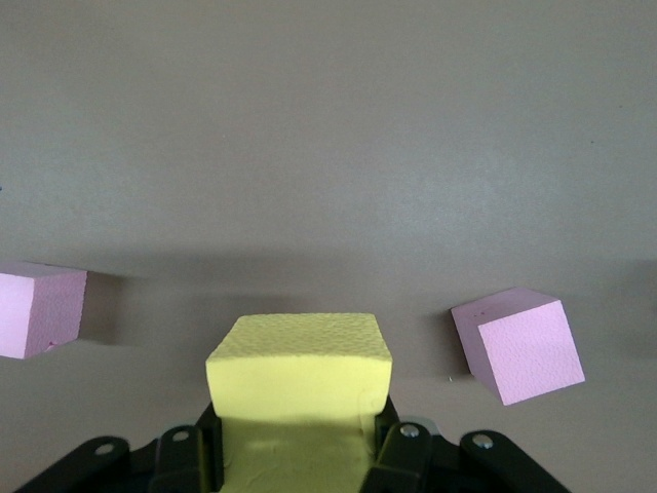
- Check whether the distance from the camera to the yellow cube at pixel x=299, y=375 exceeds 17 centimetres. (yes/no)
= No
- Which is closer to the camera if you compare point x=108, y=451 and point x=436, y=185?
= point x=108, y=451
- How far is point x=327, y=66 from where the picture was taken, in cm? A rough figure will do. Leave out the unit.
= 33
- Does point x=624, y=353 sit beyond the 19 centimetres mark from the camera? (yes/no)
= Yes
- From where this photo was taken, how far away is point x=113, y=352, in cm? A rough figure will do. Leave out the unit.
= 34
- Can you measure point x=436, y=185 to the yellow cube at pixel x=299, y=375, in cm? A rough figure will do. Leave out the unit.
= 25
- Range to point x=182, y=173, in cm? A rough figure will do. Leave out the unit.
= 33
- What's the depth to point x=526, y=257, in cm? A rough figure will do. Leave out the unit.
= 33
